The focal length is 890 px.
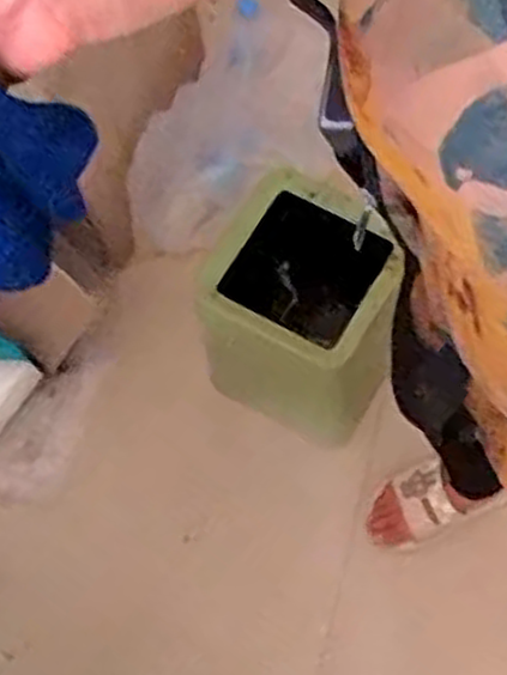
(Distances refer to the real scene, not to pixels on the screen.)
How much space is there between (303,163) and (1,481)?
64.6 cm

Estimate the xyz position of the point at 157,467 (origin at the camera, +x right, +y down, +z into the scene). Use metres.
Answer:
(-0.143, 0.196, 1.347)

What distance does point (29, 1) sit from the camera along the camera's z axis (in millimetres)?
389

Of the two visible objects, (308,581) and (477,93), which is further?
(308,581)

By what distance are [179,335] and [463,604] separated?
574 mm

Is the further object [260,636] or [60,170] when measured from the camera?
[260,636]

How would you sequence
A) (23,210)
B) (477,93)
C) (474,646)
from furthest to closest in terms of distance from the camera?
(474,646), (23,210), (477,93)

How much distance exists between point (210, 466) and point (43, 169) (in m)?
0.934

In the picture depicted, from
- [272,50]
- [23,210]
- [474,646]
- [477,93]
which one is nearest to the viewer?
[477,93]

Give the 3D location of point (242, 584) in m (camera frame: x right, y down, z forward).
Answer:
(-0.015, 0.353, 1.265)

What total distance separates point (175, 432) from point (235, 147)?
1.442ft

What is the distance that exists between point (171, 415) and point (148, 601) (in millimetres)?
272

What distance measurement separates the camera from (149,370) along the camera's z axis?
1368 mm

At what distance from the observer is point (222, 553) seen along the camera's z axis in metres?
1.293

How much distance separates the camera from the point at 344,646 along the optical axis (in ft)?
3.832

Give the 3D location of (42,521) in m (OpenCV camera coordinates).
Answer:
(-0.304, 0.267, 1.306)

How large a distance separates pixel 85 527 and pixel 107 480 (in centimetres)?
7.4

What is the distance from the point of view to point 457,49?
0.251 meters

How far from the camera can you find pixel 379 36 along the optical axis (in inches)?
10.85

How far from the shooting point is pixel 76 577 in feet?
4.224

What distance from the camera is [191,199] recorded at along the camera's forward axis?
137.0 cm

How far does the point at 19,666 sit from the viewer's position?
4.073 feet

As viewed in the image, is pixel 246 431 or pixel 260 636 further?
pixel 246 431
